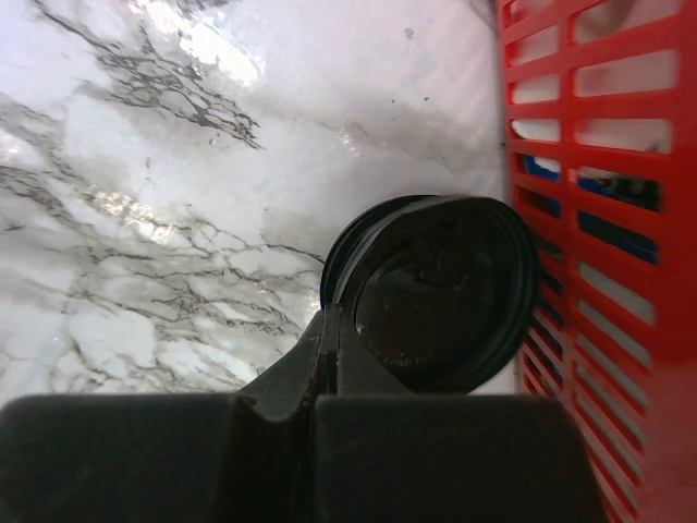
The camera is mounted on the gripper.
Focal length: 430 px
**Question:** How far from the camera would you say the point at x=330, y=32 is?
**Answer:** 0.179 metres.

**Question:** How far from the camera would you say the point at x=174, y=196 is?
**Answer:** 0.193 metres.

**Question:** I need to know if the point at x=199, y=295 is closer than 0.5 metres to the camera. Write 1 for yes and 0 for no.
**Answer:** 1

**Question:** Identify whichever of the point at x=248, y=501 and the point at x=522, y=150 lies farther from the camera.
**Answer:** The point at x=522, y=150.

